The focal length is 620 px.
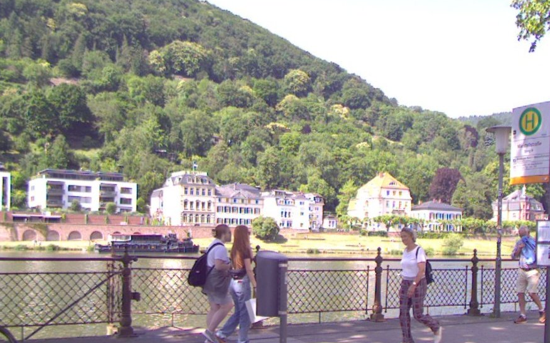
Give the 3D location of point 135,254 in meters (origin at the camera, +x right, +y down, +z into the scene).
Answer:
(-2.23, 1.28, 9.85)

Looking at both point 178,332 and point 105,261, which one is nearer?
point 178,332

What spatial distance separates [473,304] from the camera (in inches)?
483

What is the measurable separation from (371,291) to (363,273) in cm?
37

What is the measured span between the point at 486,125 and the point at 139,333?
7695 millimetres

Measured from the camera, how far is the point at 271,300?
6.64 metres

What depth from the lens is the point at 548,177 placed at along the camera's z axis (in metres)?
8.94

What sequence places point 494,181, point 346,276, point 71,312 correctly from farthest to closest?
point 494,181 > point 346,276 > point 71,312

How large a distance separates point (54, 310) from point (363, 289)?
527 cm

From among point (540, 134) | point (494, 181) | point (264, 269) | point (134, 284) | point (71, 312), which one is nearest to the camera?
point (264, 269)

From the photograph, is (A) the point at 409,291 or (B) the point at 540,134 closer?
(A) the point at 409,291

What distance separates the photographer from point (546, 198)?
29.1 ft

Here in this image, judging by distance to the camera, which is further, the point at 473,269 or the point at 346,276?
the point at 473,269

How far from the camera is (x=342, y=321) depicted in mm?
10531

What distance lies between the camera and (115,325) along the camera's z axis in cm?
898

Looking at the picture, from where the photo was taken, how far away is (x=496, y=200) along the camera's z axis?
1225 centimetres

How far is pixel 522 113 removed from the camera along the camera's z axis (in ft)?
31.1

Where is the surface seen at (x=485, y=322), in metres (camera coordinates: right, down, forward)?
(3.76, 2.60, 10.73)

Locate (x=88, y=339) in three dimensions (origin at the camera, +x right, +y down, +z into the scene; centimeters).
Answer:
(-258, 224, 843)

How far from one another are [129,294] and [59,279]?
0.99m

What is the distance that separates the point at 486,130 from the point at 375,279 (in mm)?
4030

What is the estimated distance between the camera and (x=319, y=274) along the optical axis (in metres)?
10.6

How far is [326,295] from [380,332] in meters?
1.44
